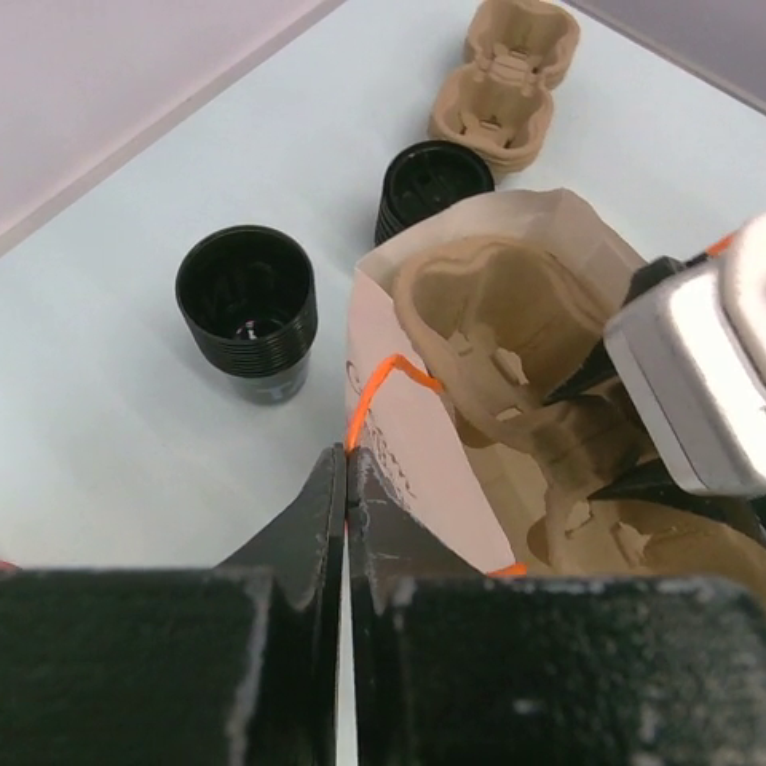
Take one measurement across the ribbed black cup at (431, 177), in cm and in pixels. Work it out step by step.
Physical span ~ 9.0 cm
Endpoints: (381, 202), (477, 156)
Span in the image = sqrt((477 - 381)**2 + (202 - 156)**2) = 106 px
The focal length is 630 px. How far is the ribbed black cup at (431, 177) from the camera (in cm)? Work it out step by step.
Depth = focal length * physical span / span in the image = 630 * 9.0 / 106 = 53.5 cm
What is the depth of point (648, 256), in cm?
58.6
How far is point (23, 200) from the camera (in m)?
0.58
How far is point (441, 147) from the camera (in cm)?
51.3
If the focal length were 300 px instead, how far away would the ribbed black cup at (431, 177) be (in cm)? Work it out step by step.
Depth = focal length * physical span / span in the image = 300 * 9.0 / 106 = 25.5 cm
